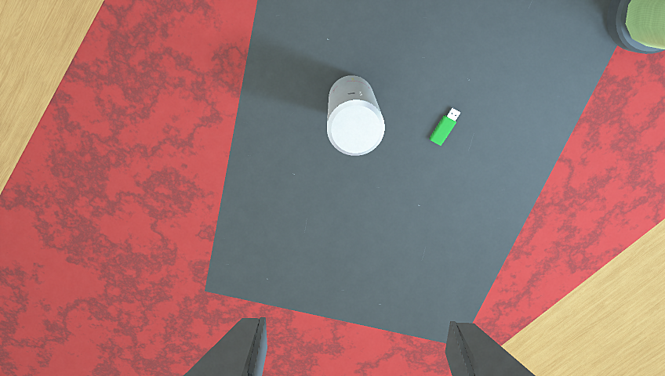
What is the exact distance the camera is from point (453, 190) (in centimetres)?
56.1

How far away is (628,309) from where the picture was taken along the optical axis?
5.406 feet

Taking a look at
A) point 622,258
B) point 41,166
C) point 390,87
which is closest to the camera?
point 390,87

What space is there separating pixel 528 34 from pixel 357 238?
1.066 feet

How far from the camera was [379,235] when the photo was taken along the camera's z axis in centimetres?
59.0

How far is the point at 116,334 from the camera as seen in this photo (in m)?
0.667

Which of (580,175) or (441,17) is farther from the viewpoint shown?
(580,175)

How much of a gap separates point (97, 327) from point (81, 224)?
0.183 m

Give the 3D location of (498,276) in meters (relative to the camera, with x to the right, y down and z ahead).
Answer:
(0.239, 0.128, 0.618)

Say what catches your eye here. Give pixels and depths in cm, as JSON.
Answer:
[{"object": "can", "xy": [354, 117], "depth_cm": 38.5}, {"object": "plug", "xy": [445, 127], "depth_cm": 51.8}]

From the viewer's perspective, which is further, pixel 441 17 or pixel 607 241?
pixel 607 241

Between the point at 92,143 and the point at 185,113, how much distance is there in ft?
0.420

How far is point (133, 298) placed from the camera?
2.091 feet

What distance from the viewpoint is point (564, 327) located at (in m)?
1.688

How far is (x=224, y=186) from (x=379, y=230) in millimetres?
215

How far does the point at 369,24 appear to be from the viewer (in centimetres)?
47.8

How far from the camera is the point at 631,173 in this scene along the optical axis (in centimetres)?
55.0

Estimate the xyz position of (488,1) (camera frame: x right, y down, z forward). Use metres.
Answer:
(0.171, -0.203, 0.468)
